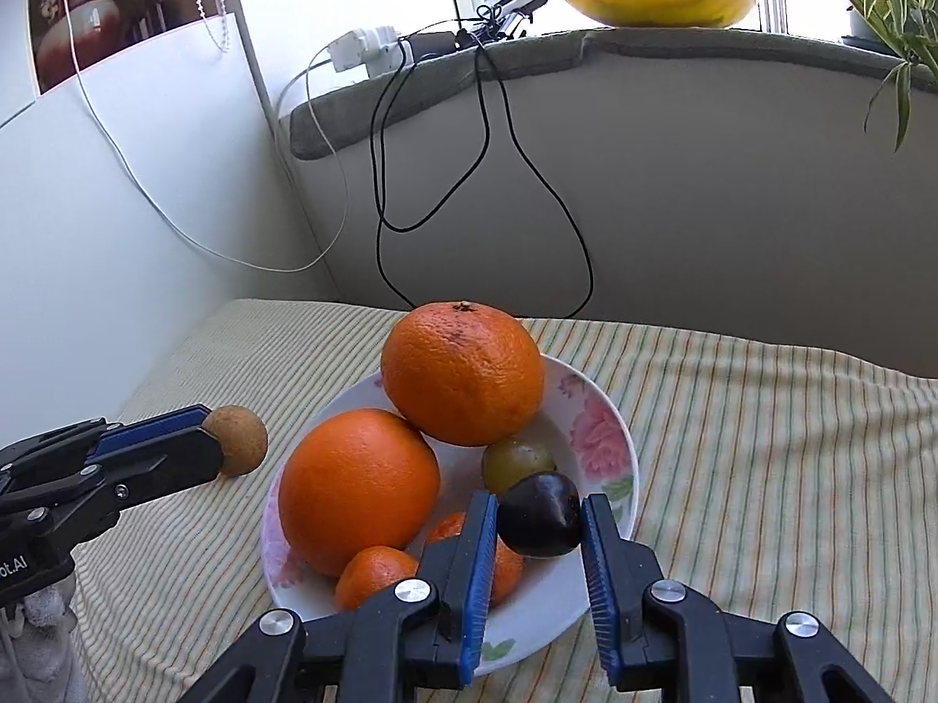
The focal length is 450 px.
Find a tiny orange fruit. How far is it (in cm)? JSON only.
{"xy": [375, 568], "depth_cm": 13.8}
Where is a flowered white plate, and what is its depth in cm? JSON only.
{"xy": [581, 427], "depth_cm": 20.4}
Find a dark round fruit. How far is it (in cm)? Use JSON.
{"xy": [540, 506], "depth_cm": 11.3}
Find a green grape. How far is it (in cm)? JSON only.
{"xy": [508, 460], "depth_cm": 19.0}
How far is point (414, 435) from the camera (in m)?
0.180
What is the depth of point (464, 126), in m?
0.398
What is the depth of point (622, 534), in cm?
15.4
